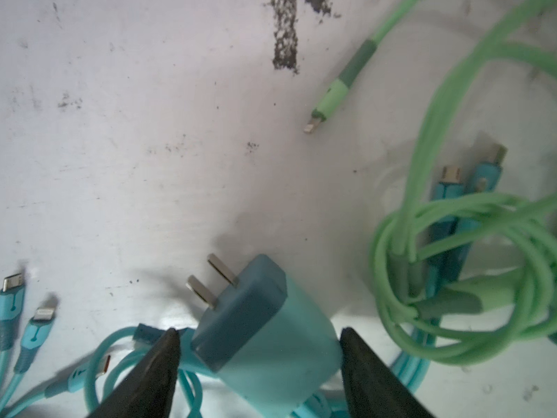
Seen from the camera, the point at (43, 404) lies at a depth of 4.8 inches.
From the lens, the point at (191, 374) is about 4.4 inches away.
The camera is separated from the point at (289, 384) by 3.4 inches.
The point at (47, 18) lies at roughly 3.6 inches from the camera.
